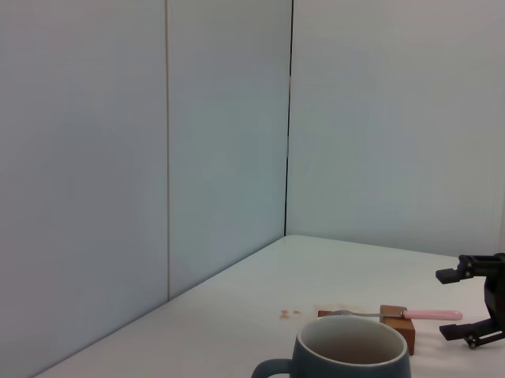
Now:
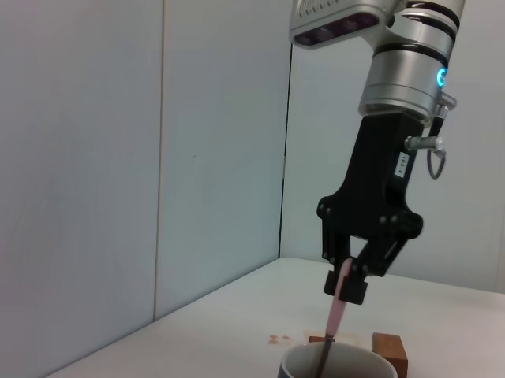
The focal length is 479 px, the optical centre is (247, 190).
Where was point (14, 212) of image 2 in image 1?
[35, 202]
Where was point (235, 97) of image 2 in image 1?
[238, 79]
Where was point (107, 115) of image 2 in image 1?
[117, 104]
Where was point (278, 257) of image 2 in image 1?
[284, 234]
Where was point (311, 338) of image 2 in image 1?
[320, 312]
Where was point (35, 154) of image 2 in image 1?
[51, 146]
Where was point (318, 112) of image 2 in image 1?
[319, 90]
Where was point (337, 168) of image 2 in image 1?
[340, 145]
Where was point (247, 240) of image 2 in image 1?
[254, 220]
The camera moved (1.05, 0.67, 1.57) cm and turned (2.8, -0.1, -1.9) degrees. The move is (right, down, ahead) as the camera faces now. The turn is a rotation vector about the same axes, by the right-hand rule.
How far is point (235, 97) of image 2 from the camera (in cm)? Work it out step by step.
In image 1: (238, 79)
Lens distortion: small
Corrected for the turn = (238, 79) rotated by (-2.8, 0.1, 1.9) degrees = (242, 103)
Parallax in x = 242 - 235 = 7 px, too small to triangulate
Depth by eye ~ 74.9 cm
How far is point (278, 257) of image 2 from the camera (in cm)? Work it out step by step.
In image 1: (284, 234)
Lens distortion: small
Corrected for the turn = (284, 234) rotated by (-2.8, 0.1, 1.9) degrees = (283, 259)
Parallax in x = 283 - 278 = 5 px, too small to triangulate
Depth by eye ~ 97.2 cm
